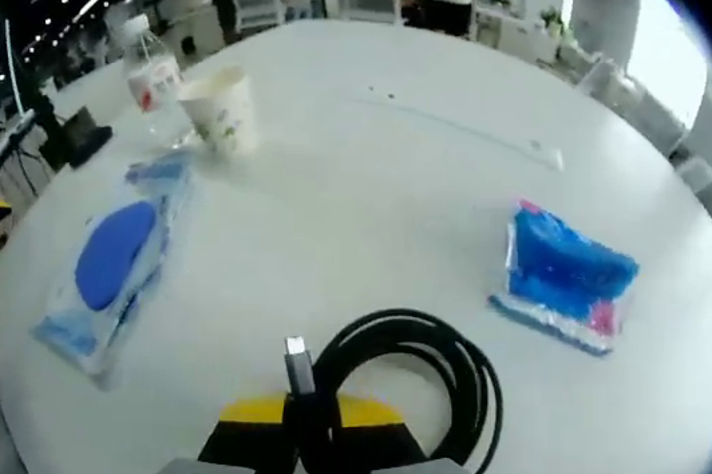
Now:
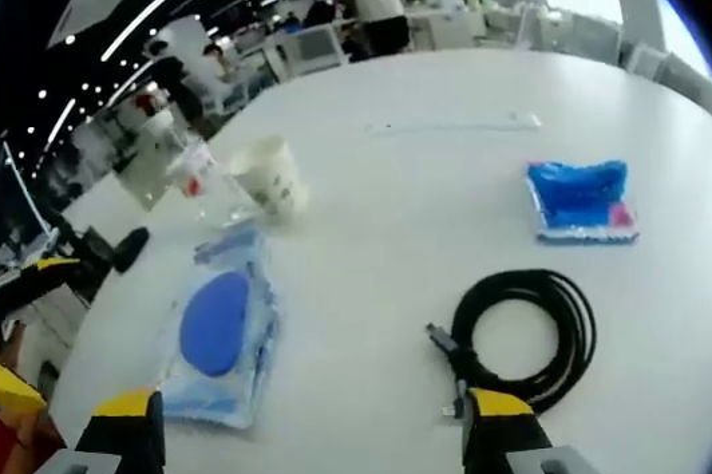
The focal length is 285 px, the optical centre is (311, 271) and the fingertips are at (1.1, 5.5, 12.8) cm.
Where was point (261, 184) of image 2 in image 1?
[205, 116]
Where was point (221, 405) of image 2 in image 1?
[83, 342]
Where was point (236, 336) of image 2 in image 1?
[121, 275]
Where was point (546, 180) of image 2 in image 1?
[534, 234]
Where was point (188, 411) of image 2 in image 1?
[57, 338]
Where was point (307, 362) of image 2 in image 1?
[175, 327]
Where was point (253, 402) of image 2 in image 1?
[109, 351]
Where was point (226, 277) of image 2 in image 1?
[139, 207]
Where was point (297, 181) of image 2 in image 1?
[250, 122]
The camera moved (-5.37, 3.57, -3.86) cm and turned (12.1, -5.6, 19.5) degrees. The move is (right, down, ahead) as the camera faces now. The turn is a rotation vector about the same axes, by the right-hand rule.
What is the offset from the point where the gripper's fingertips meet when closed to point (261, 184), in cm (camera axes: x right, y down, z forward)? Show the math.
Match in image 1: (205, 116)
Lens distortion: too large to triangulate
Depth ≈ 27.9 cm
Right of the camera ≈ -5.1 cm
Down from the camera ≈ -9.0 cm
Offset = (right, down, depth) - fingertips = (-5.1, -9.0, 27.9) - (1.1, 5.5, 12.8) = (-6.2, -14.5, 15.1) cm
Between the fingers? no
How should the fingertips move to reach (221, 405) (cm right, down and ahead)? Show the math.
Match in image 1: (83, 342)
Lens distortion: too large to triangulate
Depth ≈ 19.0 cm
Right of the camera ≈ -6.7 cm
Down from the camera ≈ 10.0 cm
Offset = (right, down, depth) - fingertips = (-6.7, 10.0, 19.0) - (1.1, 5.5, 12.8) = (-7.8, 4.5, 6.2) cm
Between the fingers? no
